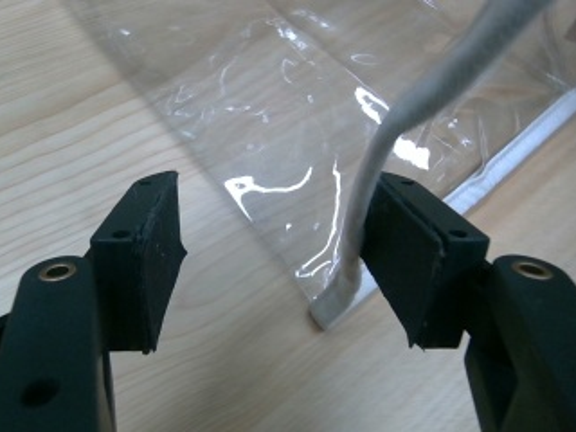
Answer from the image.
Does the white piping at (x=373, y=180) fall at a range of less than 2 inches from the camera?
no
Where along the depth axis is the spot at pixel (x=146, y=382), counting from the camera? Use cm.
12.3 centimeters
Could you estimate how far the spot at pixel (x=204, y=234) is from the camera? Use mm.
153 millimeters
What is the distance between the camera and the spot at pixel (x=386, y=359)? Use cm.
14.0 centimeters
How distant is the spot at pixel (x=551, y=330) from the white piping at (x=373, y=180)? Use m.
0.052 meters
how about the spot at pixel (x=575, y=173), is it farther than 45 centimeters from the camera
no
